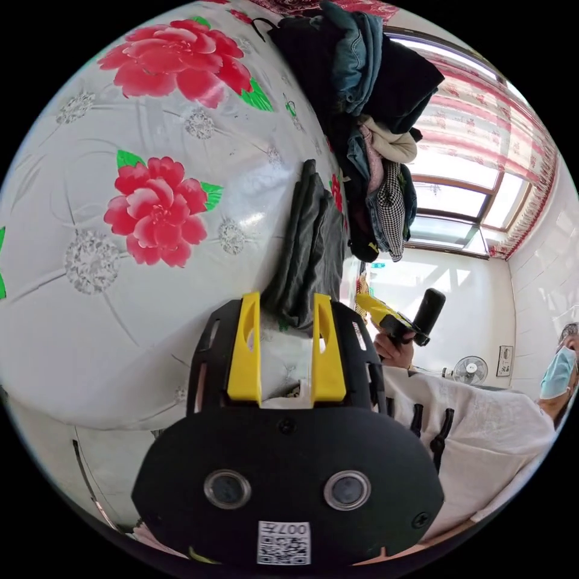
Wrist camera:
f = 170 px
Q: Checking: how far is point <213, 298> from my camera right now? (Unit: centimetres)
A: Approximately 14.9 centimetres.
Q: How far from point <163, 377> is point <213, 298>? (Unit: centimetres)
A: Approximately 8.3 centimetres.
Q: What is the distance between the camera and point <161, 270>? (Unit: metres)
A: Approximately 0.102 metres.
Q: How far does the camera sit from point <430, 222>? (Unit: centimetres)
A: Approximately 208.2 centimetres.
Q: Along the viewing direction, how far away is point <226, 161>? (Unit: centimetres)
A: Approximately 13.7 centimetres.
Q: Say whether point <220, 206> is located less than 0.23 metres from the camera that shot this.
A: Yep.
